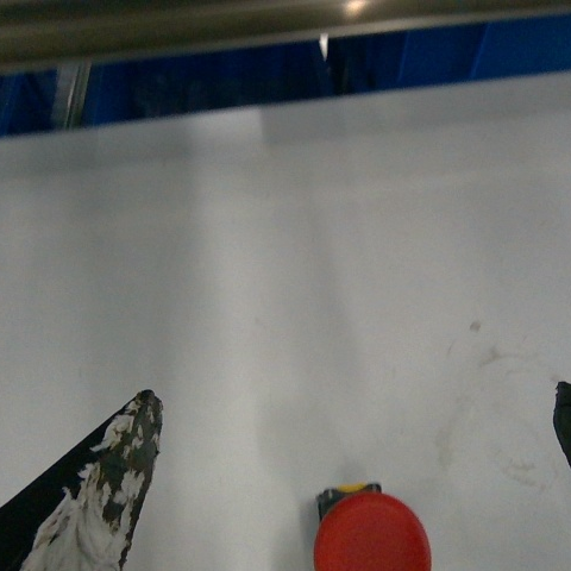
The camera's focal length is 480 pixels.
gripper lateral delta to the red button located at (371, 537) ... right: 0.008 m
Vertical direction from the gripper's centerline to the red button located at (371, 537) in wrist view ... down
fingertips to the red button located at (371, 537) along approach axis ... 0.016 m
